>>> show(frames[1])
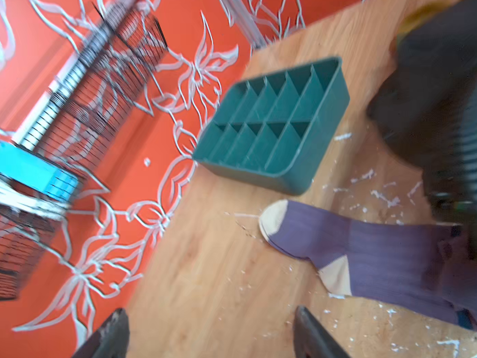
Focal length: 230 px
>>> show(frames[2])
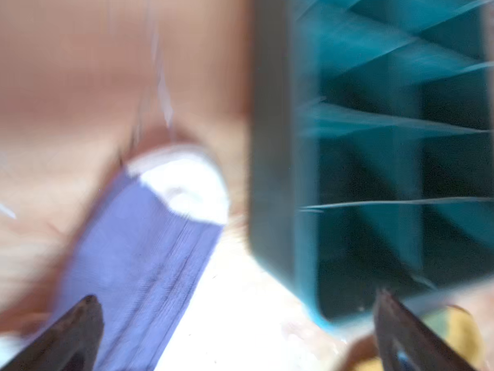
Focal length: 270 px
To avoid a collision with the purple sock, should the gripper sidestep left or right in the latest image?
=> Right.
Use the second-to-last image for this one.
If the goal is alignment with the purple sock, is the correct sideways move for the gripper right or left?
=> Right.
